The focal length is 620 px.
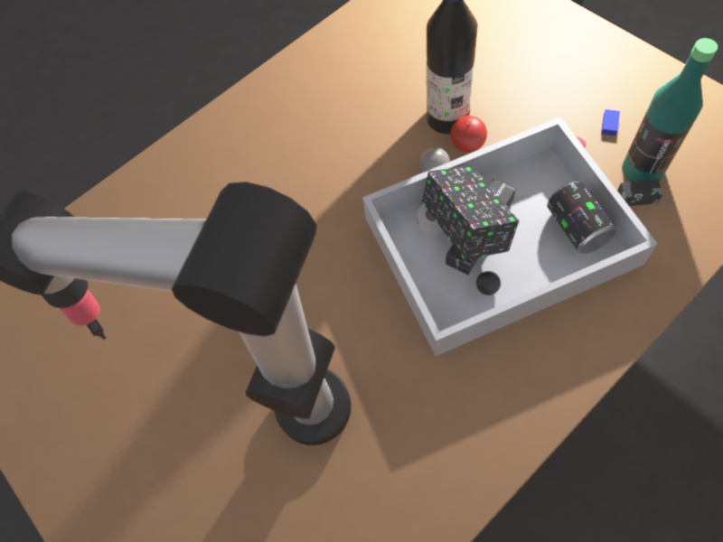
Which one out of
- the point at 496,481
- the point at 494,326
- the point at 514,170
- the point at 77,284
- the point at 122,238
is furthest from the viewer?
the point at 514,170

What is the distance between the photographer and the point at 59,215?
2.595ft

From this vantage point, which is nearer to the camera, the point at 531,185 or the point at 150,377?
the point at 150,377

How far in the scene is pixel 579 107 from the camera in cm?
125.0

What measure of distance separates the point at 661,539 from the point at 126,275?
4.973 feet

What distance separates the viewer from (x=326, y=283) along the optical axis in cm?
112.3

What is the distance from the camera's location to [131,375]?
3.534 ft

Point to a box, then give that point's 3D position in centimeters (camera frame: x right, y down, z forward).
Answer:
[641,192], at (50.1, -14.0, 111.0)

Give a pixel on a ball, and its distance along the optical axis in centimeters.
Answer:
(488,283), 104.6 centimeters

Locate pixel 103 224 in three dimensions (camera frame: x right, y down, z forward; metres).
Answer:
(-0.270, -0.049, 0.647)

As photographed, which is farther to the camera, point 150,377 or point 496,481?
point 150,377

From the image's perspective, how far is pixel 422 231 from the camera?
1.149 meters

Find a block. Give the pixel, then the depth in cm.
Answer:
[610,122], 120.6 cm

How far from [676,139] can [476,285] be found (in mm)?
409

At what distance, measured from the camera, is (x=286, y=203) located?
0.518 metres

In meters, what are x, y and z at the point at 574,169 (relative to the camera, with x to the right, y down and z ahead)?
(0.396, -0.189, 1.154)

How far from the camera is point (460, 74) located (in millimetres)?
1108

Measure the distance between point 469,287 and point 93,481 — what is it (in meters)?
0.701

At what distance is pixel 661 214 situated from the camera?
1.122 m

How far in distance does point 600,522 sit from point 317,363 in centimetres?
114.0
